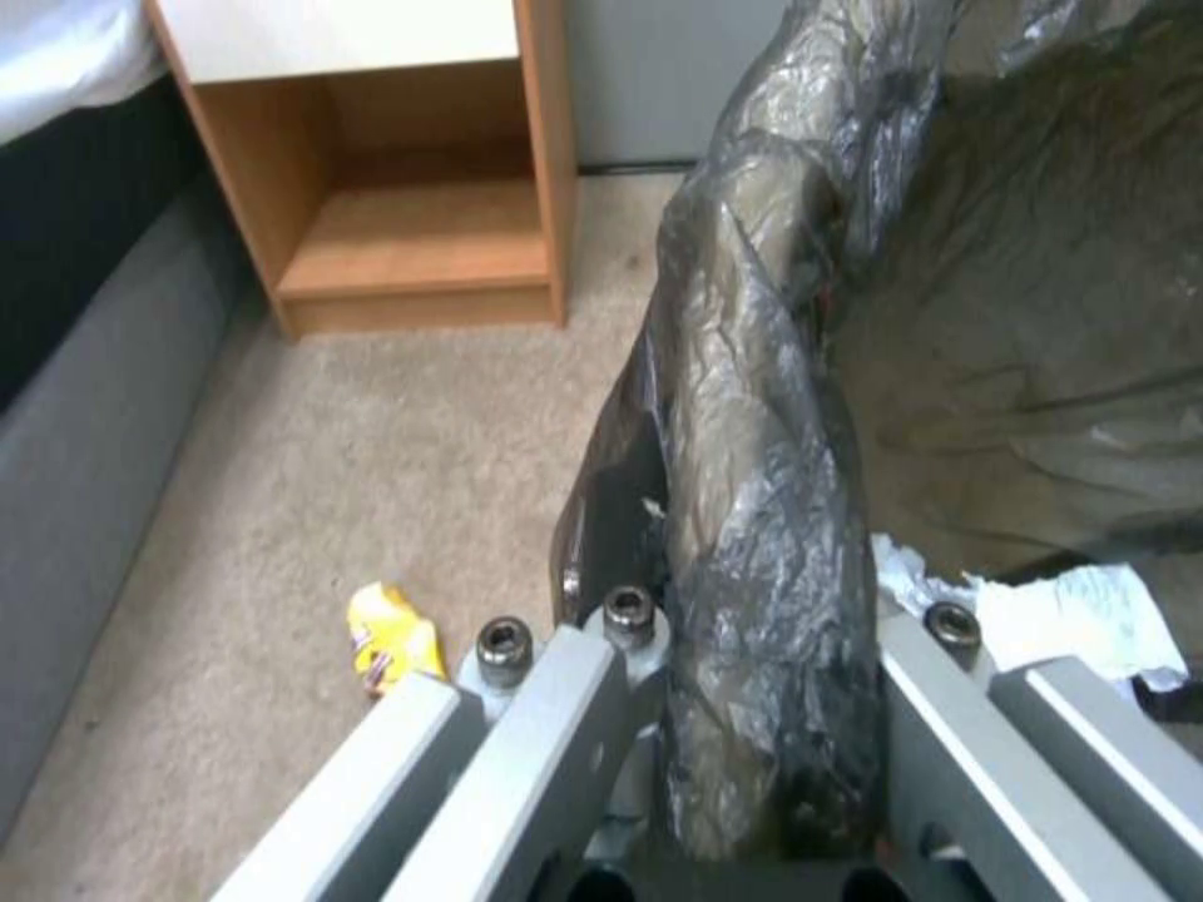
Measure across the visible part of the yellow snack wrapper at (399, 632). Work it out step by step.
Actual size ≈ 7.4 cm
Opposite edges: (353, 645), (432, 624)
Apparent size = √((432 − 353)² + (645 − 624)²) = 82 px
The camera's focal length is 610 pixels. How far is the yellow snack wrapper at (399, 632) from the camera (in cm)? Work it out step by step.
Distance = focal length × actual size ÷ apparent size = 610 × 7.4 ÷ 82 = 55.0 cm
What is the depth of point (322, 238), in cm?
87.5
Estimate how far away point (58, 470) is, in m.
0.573
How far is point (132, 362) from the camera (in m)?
0.676
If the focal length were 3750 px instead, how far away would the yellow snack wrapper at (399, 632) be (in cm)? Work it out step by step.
Distance = focal length × actual size ÷ apparent size = 3750 × 7.4 ÷ 82 = 338.4 cm
